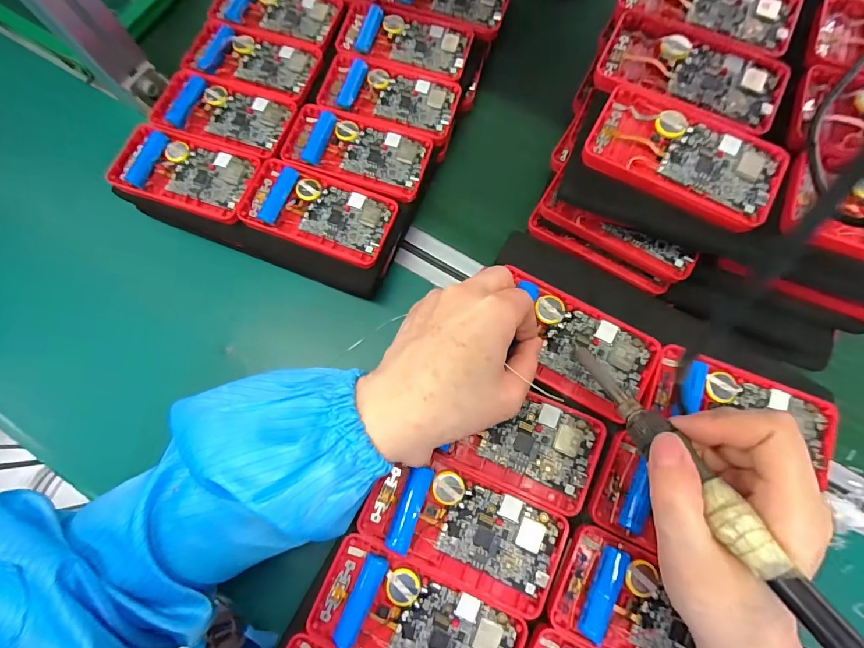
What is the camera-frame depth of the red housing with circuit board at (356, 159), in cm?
36.0
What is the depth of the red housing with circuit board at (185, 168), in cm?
35.2
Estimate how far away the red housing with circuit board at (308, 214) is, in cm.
34.4
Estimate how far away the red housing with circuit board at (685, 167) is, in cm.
27.6
